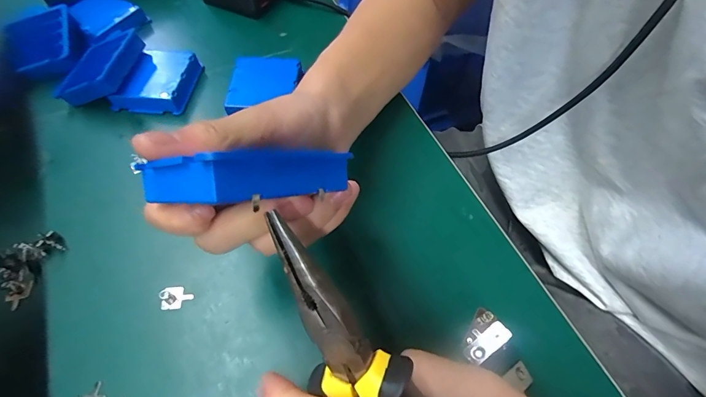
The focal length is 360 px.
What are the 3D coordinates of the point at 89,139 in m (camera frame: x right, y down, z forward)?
(-0.227, -0.051, 0.311)

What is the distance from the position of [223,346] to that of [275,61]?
0.248 meters

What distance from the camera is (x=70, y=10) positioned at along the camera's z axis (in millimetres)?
368

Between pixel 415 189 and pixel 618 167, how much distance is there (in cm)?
16.5

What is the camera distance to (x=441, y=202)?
0.276 m

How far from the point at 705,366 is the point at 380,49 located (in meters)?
0.371

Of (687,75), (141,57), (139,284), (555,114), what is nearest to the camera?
(687,75)

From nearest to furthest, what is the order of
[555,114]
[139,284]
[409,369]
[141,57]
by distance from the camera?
[409,369], [139,284], [555,114], [141,57]

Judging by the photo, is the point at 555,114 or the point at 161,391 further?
the point at 555,114

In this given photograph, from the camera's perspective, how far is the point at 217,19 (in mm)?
395

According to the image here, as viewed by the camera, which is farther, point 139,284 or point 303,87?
point 139,284

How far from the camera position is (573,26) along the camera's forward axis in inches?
9.94

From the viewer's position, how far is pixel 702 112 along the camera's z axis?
0.628 ft

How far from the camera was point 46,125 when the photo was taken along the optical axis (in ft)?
1.027

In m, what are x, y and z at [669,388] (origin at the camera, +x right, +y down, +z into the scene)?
(0.273, 0.163, 0.311)

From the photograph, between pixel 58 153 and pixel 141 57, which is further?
pixel 141 57

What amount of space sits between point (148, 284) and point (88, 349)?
0.158 ft

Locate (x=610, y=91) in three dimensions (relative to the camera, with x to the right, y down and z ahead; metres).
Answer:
(0.183, -0.076, 0.256)

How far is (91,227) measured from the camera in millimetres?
269

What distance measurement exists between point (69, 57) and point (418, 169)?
0.334m

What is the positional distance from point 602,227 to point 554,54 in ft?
0.512

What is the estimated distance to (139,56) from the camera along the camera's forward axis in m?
0.332

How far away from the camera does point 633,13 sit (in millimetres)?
217
